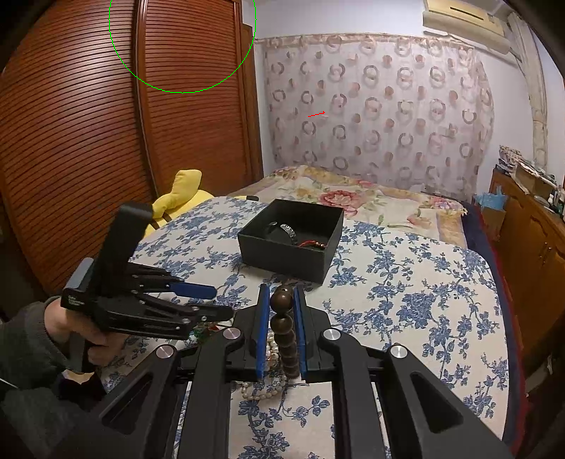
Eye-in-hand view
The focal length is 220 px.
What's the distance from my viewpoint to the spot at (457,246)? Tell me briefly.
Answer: That's 12.7 inches.
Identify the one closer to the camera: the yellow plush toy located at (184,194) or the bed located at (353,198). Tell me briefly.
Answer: Closer: the yellow plush toy
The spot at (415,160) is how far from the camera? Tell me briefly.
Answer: 64.9 inches, roughly.
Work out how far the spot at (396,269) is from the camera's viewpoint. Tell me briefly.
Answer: Around 11.7 inches.
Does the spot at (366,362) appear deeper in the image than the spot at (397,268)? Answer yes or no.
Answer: no
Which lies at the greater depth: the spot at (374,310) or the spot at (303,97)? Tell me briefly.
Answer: The spot at (303,97) is further.
